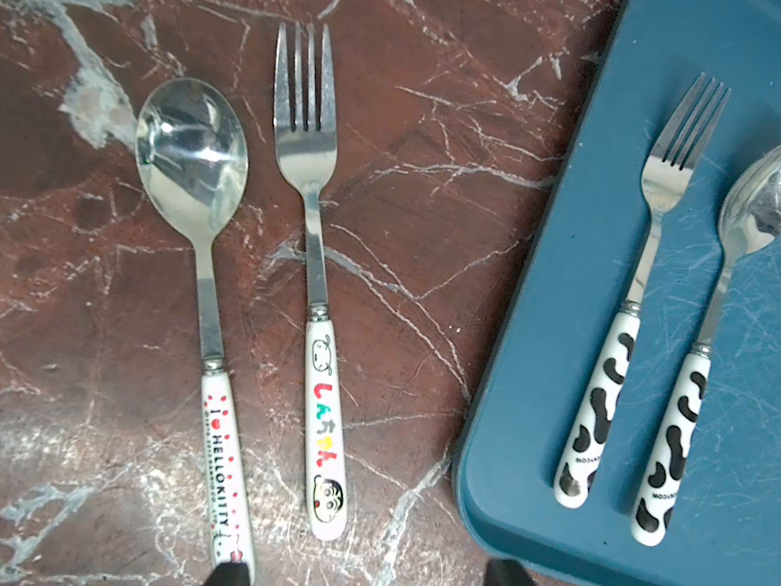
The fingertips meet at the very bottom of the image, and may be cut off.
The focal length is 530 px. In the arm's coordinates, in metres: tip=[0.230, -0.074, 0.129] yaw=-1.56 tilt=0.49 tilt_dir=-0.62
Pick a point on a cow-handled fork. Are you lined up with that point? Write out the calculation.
Cow-handled fork: pixel (301, 98)
Spot straight below the gripper: (277, 395)
Offset right in the image: about 0.010 m
Offset up in the image: about 0.106 m
Image right, in the arm's axes = (cos(yaw), sin(yaw)) = (cos(-1.56), sin(-1.56)) = (0.011, -1.000)
Image up, in the arm's axes = (-sin(yaw), cos(yaw)) = (1.000, 0.011)
Move = offset right * image right + offset up * image up = 0.010 * (0.011, -1.000) + 0.106 * (1.000, 0.011) = (0.106, -0.009) m
New position = tip + move = (0.230, -0.074) + (0.106, -0.009) = (0.336, -0.083) m
Length of the move = sqrt(0.106^2 + (-0.009)^2) = 0.106 m
Lined up (within 0.02 m)? 0.106 >= 0.02, so no
